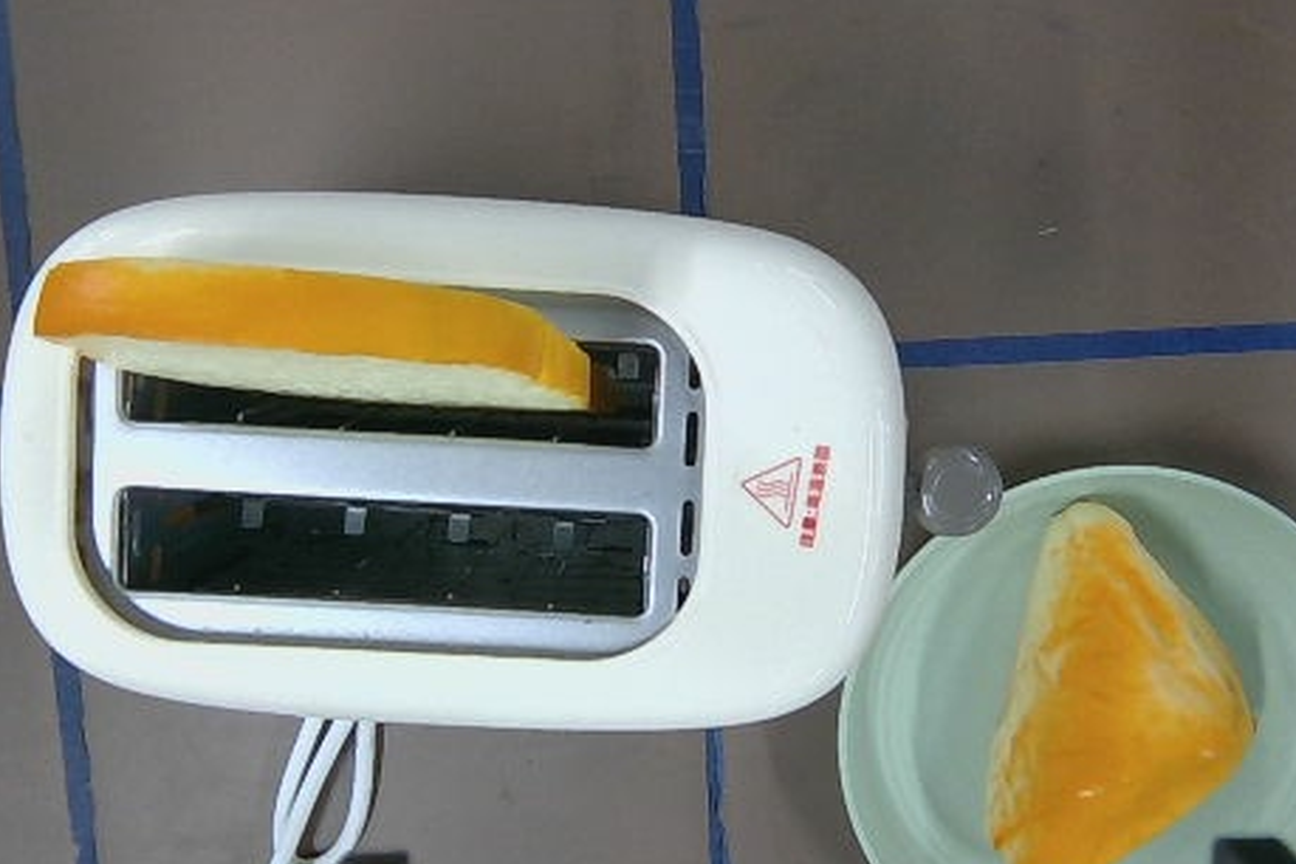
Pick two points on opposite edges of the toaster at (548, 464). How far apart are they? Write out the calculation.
Actual size: about 22.0 cm
Endpoints: (0, 440), (902, 481)
Size in pixels = sqrt((902 - 0)^2 + (481 - 440)^2) = 903 px
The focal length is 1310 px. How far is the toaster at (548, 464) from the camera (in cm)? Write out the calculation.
Distance = focal length * actual size / size in pixels = 1310 * 22.0 / 903 = 31.9 cm
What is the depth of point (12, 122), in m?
0.470
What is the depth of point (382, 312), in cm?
24.3
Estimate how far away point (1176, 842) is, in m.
0.500
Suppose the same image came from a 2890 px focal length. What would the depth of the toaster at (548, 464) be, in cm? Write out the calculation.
Distance = focal length * actual size / size in pixels = 2890 * 22.0 / 903 = 70.4 cm
